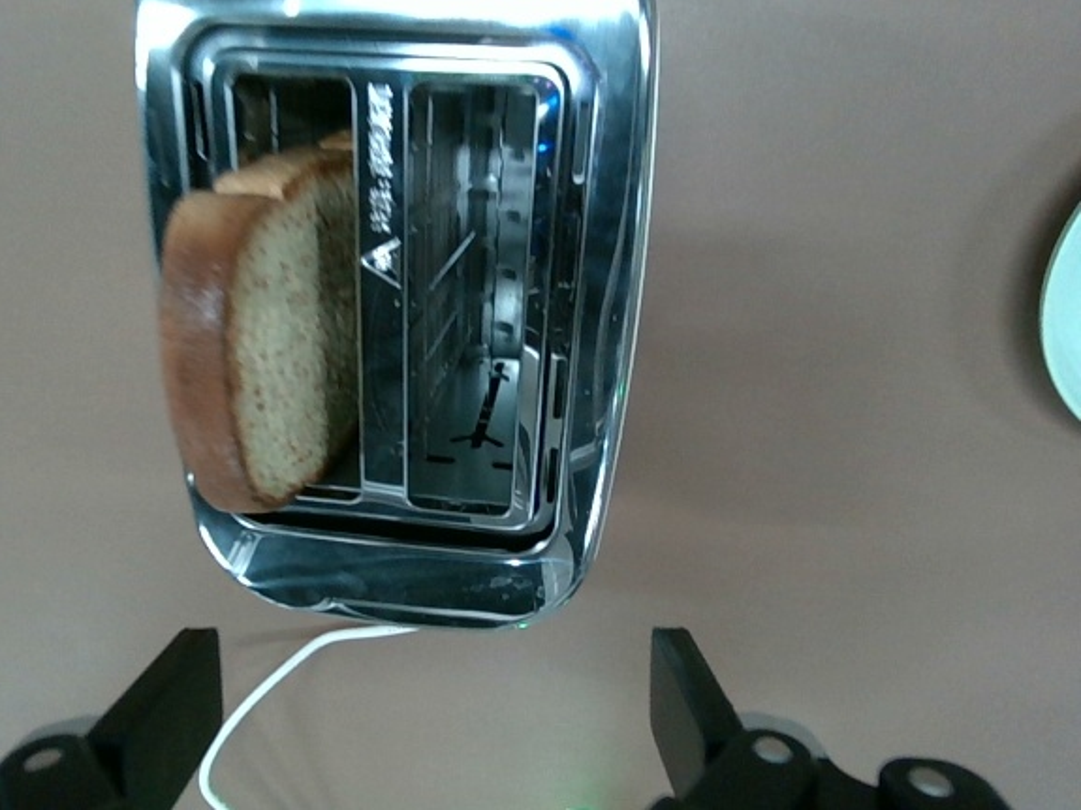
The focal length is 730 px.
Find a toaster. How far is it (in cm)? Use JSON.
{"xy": [476, 40], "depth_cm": 19.4}
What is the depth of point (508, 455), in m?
0.256
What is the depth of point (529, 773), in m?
0.546
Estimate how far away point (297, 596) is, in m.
0.270
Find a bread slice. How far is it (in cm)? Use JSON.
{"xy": [260, 254], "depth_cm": 19.5}
